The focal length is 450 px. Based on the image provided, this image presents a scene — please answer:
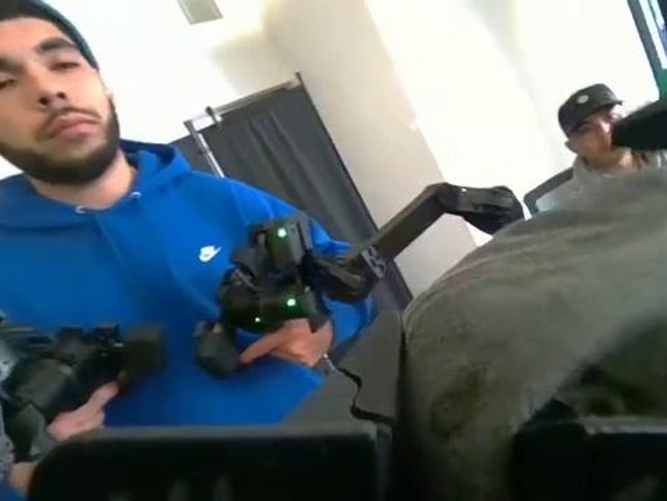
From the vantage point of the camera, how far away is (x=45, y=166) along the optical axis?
2.178 feet

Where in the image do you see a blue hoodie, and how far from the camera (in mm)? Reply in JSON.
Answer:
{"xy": [124, 265], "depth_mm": 679}

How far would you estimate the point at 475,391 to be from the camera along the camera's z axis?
65mm

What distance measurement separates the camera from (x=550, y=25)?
3103 mm

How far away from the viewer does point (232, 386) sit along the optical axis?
2.202ft

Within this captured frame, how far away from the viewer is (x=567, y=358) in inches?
2.51

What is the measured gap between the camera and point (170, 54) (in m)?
2.30

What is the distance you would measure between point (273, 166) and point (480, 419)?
7.104 ft

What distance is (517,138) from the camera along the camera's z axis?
3.10 meters

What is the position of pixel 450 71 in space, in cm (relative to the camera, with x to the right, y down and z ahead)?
(79.7, -120.9, 298.2)

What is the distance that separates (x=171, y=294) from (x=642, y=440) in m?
0.70

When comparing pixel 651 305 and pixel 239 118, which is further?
pixel 239 118

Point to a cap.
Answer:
(587,106)

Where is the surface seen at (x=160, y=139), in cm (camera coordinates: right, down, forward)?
(-81.0, -52.1, 217.5)

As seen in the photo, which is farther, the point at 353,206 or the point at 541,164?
the point at 541,164

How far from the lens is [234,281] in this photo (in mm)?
629

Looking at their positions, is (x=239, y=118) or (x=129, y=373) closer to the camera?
(x=129, y=373)

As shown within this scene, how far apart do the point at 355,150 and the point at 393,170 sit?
291 millimetres

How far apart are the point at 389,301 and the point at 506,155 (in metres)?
1.51
